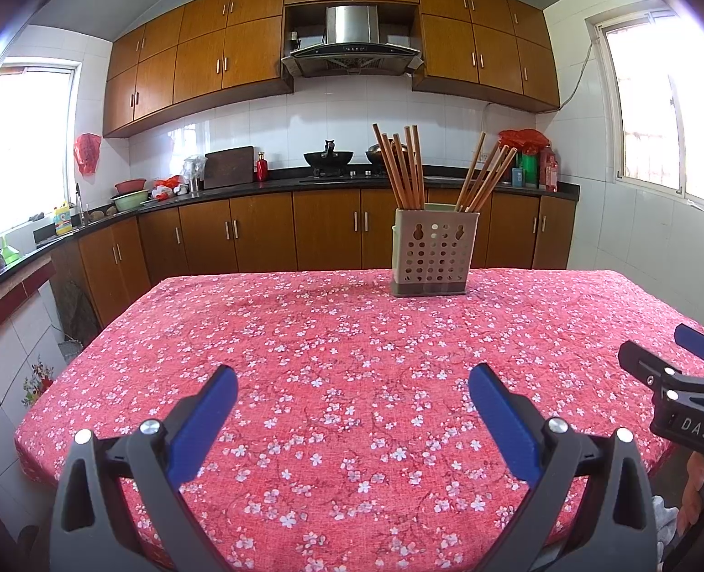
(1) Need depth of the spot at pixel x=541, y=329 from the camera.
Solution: 13.3 inches
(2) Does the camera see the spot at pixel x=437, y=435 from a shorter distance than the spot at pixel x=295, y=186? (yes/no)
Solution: Yes
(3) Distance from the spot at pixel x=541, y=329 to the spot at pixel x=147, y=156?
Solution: 111.8 inches
